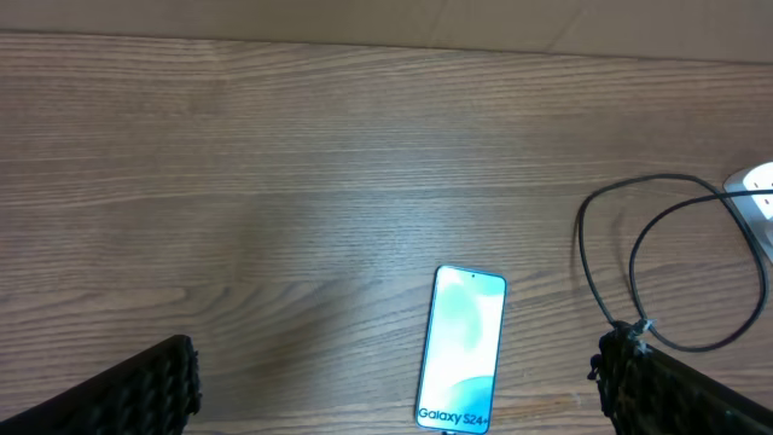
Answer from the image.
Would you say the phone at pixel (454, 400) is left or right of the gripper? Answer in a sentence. To bring the tool in line with the phone at pixel (454, 400), nudge it right.
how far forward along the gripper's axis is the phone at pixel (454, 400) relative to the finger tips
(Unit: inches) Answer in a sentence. The phone at pixel (454, 400) lies ahead of the gripper tips, along the gripper axis, by 7.7 in.
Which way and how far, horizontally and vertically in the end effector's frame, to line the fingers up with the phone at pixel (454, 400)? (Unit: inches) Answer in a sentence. Move the gripper 2.6 in to the right and 10.1 in down.
